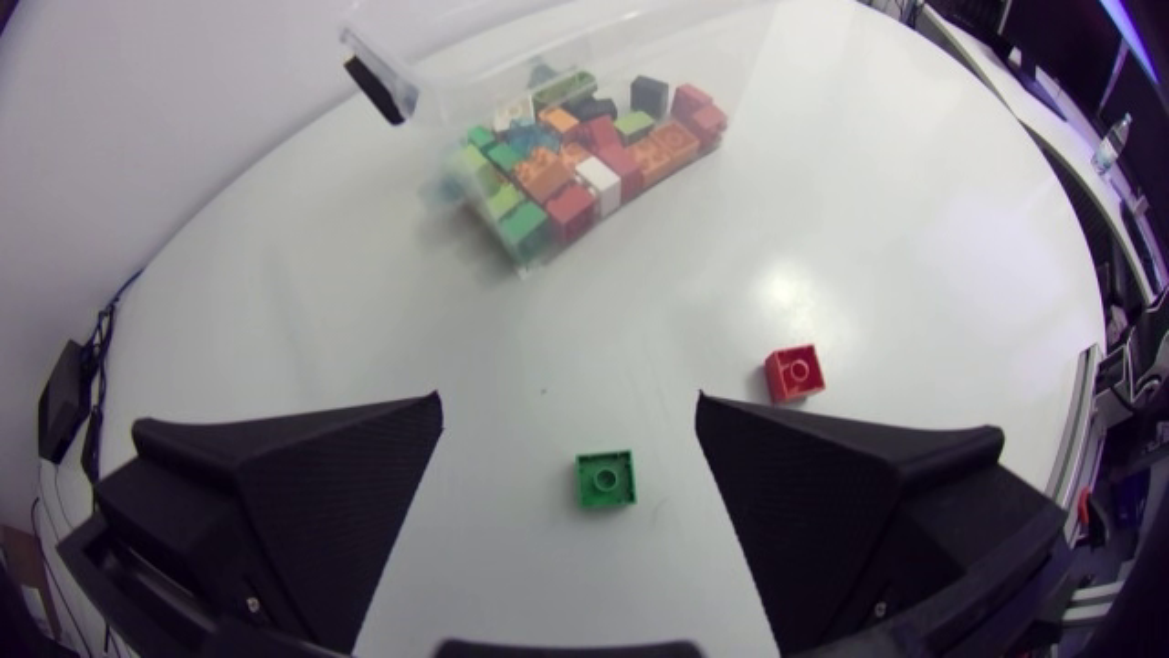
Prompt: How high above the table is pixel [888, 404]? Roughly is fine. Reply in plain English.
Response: Its height is 0 millimetres.

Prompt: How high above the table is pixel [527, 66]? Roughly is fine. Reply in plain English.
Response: Its height is 174 millimetres.

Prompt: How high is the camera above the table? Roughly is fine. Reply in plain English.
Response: It's 258 millimetres up.

